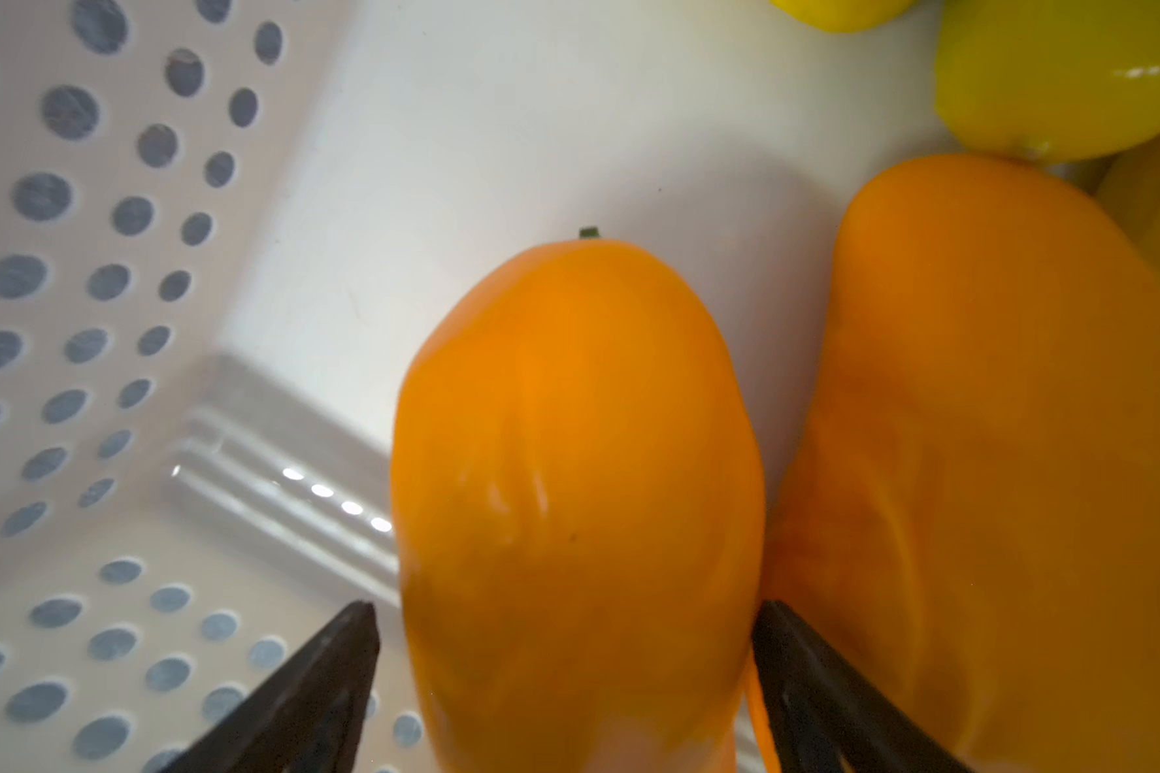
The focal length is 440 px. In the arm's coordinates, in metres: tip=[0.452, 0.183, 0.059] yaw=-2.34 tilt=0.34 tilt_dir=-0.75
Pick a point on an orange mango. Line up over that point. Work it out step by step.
Orange mango: at (574, 441)
Spot straight below the gripper: (561, 633)
Gap right in the image ≈ 0.002 m
Gap up in the image ≈ 0.044 m
Image right, in the arm's axes = (cos(yaw), sin(yaw)) = (cos(-2.34), sin(-2.34)) = (-0.696, -0.718)
Image up, in the arm's axes = (-sin(yaw), cos(yaw)) = (0.718, -0.696)
Move = gap right × image right + gap up × image up = 0.002 × (-0.696, -0.718) + 0.044 × (0.718, -0.696) = (0.030, -0.032) m
New position = tip + move = (0.452, 0.183) + (0.030, -0.032) = (0.482, 0.151) m
Distance to move = √(0.030² + (-0.032)²) = 0.044 m
Lined up before moving (within 0.02 m)? 0.044 ≥ 0.02, so no
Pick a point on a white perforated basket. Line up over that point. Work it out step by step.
White perforated basket: at (66, 272)
Spot straight below the gripper: (561, 633)
Gap right in the image ≈ -0.096 m
Gap up in the image ≈ 0.070 m
Image right, in the arm's axes = (cos(yaw), sin(yaw)) = (cos(-2.34), sin(-2.34)) = (-0.696, -0.718)
Image up, in the arm's axes = (-sin(yaw), cos(yaw)) = (0.718, -0.696)
Move = gap right × image right + gap up × image up = -0.096 × (-0.696, -0.718) + 0.070 × (0.718, -0.696) = (0.117, 0.020) m
New position = tip + move = (0.452, 0.183) + (0.117, 0.020) = (0.569, 0.203) m
Distance to move = √(0.117² + 0.020²) = 0.119 m
Lined up before moving (within 0.02 m)? 0.119 ≥ 0.02, so no
